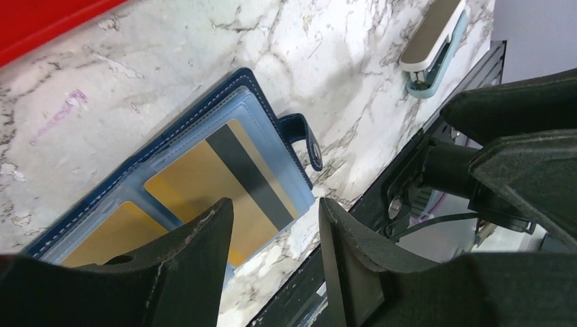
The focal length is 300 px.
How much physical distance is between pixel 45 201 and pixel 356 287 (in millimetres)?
125

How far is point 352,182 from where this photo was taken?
28.5cm

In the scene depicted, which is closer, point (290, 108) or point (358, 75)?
point (290, 108)

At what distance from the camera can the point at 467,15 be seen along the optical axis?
0.313 metres

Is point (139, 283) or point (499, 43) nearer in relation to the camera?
point (139, 283)

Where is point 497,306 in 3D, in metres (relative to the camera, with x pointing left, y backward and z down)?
(-0.021, -0.030, 0.014)

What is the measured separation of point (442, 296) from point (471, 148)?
373 mm

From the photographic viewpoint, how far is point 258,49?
0.170m

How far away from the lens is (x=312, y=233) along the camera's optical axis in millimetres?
258

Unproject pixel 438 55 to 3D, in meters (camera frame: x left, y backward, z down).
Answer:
(-0.149, -0.296, -0.113)

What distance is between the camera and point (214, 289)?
10.7 cm

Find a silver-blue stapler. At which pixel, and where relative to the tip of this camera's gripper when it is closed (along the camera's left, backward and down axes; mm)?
(436,44), offset (-143, -125, -133)

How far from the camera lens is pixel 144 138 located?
138 millimetres

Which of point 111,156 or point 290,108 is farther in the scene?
point 290,108

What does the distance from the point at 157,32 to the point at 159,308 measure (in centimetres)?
11.8

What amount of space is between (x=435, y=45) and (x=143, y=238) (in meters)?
0.286

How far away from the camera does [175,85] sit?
142mm

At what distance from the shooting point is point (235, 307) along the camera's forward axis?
0.697 feet
